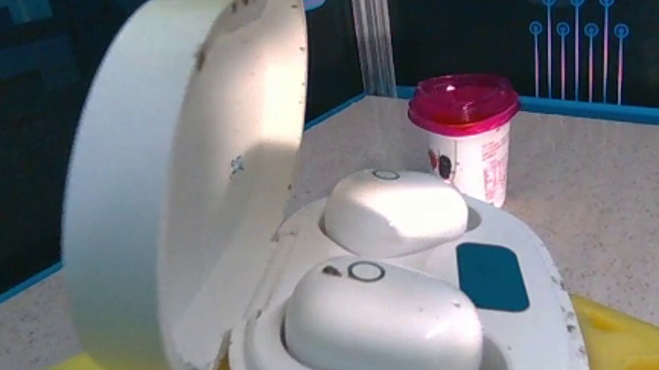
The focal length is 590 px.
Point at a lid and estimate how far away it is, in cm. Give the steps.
Location: (464, 102)
Endpoints: (410, 105), (518, 105)
Size in pixels = 518 − 410 = 108 px
True size ≈ 9.0 cm
Depth = focal length × true size ÷ size in pixels = 590 × 9.0 ÷ 108 = 49.2 cm
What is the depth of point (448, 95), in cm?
49.5
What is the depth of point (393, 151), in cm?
68.1
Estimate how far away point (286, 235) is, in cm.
8.2
